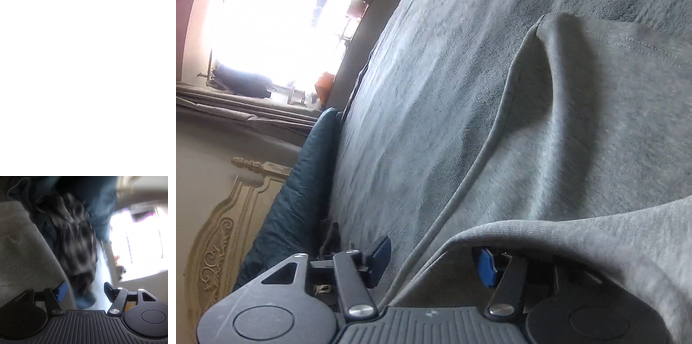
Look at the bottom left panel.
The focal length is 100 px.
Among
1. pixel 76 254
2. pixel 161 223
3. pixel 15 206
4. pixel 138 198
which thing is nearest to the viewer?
pixel 15 206

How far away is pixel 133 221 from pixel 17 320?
2.436m

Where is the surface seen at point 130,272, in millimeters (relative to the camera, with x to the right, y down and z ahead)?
(1189, 308, 2263)

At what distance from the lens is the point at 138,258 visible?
7.291 feet

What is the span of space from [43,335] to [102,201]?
15.19 inches

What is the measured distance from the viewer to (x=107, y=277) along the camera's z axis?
108.8 cm

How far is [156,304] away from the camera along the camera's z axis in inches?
2.24

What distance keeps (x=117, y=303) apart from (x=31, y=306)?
69 mm

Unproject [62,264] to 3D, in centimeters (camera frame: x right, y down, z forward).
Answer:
(-4.6, 0.8, 20.2)

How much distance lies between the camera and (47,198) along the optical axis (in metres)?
0.165

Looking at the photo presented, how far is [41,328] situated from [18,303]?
34 millimetres

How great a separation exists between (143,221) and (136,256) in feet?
2.968

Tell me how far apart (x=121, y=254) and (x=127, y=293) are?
7.969ft

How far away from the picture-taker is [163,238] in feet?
5.993

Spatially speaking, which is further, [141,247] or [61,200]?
[141,247]

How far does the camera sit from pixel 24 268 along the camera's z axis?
13.5cm

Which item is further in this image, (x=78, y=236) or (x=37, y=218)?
(x=78, y=236)

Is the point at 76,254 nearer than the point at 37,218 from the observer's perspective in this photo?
No

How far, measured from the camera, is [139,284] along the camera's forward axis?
1.953m

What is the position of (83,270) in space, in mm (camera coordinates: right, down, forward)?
(-1, 26, 245)

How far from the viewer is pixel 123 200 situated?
1.474 metres

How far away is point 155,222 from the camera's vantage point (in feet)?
5.815

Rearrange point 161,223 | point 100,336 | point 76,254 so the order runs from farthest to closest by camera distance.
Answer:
point 161,223 → point 76,254 → point 100,336
